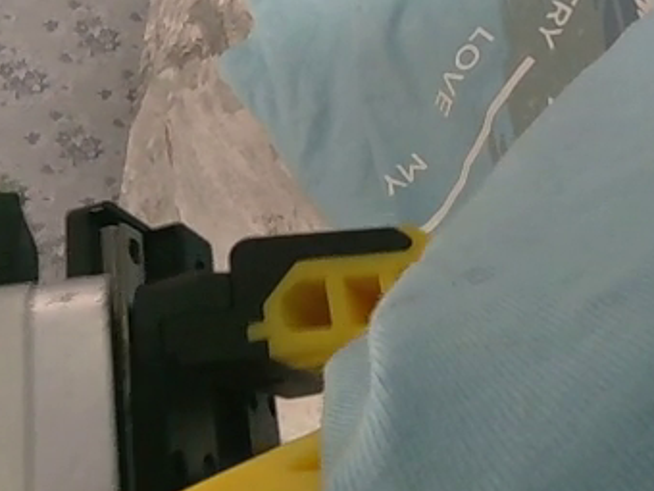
In terms of distance to the camera, between the surface at (x=406, y=77) and the surface at (x=174, y=284) the larger belongs to the surface at (x=406, y=77).
The distance from the camera to the surface at (x=54, y=210) is 786 millimetres.
From the lens, the surface at (x=256, y=285) is about 156 millimetres away.
The actual distance between the surface at (x=54, y=210) and the surface at (x=174, y=284) is close to 678 millimetres.
The z-distance from the camera to the surface at (x=224, y=245) is 542 millimetres.
In camera coordinates, the surface at (x=266, y=245) has a depth of 160 millimetres.
